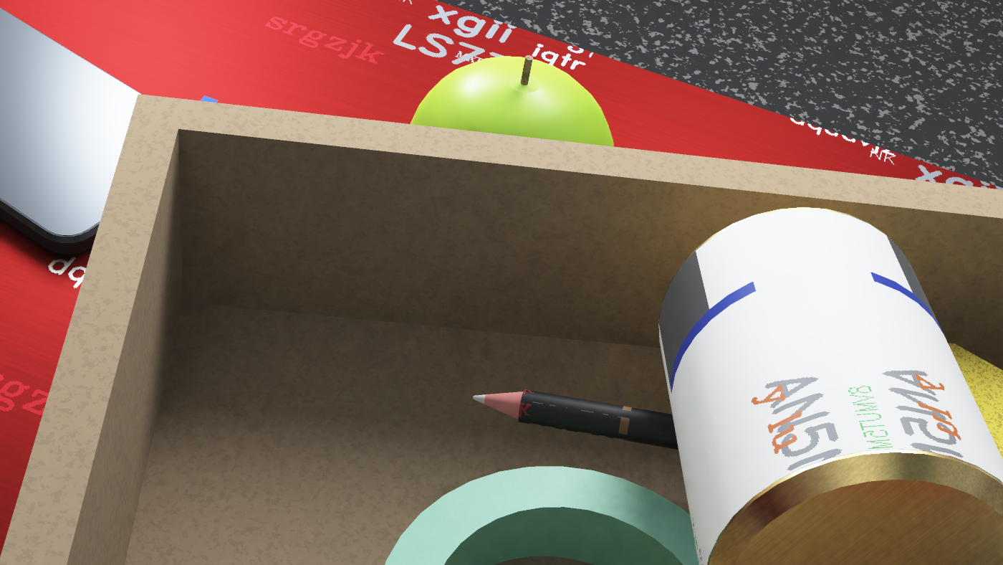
Weighing the point at [862, 503] against the point at [704, 236] for camera distance, the nearer is the point at [862, 503].
From the lens, the point at [997, 79] is about 192.8 centimetres away.
In this photo, of the point at [936, 105] and the point at [931, 503], the one closer to the camera is the point at [931, 503].
The camera depth at the point at [648, 403] is 44.8 centimetres.
The camera sees the point at [684, 383] at a depth of 35.5 centimetres.
The straight-line distance between the point at [862, 503] and the point at [704, 236] is 15.0 centimetres.
